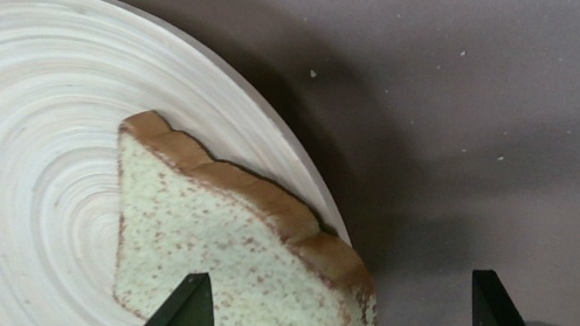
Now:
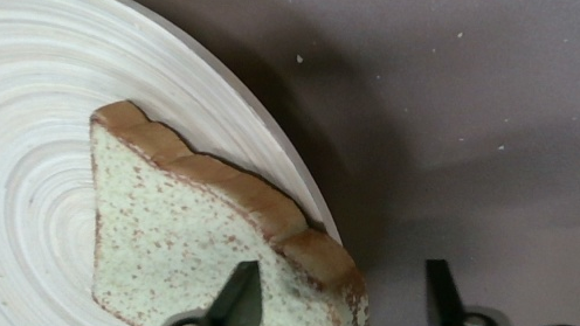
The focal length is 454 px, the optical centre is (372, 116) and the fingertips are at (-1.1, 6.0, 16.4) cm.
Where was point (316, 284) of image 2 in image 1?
[328, 283]
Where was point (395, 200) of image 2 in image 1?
[402, 204]
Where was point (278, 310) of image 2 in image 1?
[292, 307]
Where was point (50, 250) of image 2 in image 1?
[73, 251]
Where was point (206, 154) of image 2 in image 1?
[225, 162]
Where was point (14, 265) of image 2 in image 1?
[38, 265]
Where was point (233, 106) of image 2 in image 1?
[252, 117]
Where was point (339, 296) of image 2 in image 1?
[350, 294]
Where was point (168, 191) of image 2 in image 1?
[191, 195]
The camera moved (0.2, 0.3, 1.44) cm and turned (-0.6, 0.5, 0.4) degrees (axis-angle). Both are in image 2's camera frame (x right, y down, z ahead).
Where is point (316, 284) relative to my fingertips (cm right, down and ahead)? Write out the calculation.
In image 1: (328, 283)
Lens distortion: small
Without the rotation = (328, 283) rotated by (0.6, -0.5, -0.4) degrees = (325, 278)
Shift in x = 325 - 316 = 9 px, too small to triangulate
Estimated depth ~ 15.9 cm
Right of the camera = (x - centre x) * depth / focal length = (316 - 372) * 15.9 / 454 = -2.0 cm
Down from the camera = (y - centre y) * depth / focal length = (284 - 116) * 15.9 / 454 = 5.9 cm
Offset = (right, down, depth) - fingertips = (-2.0, 5.9, 15.9) - (-1.1, 6.0, 16.4) = (-0.9, -0.1, -0.5) cm
If I closed now, would that point be between the fingertips? yes
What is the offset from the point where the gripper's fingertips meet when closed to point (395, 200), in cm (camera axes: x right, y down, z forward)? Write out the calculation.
In image 1: (402, 204)
Lens distortion: small
Without the rotation = (402, 204) rotated by (0.6, -0.5, -0.4) degrees = (399, 199)
Shift in x = 399 - 395 = 4 px, too small to triangulate
Estimated depth ~ 20.5 cm
Right of the camera = (x - centre x) * depth / focal length = (395 - 372) * 20.5 / 454 = 1.0 cm
Down from the camera = (y - centre y) * depth / focal length = (200 - 116) * 20.5 / 454 = 3.8 cm
Offset = (right, down, depth) - fingertips = (1.0, 3.8, 20.5) - (-1.1, 6.0, 16.4) = (2.1, -2.2, 4.1) cm
If I closed now, would that point be between the fingertips? no
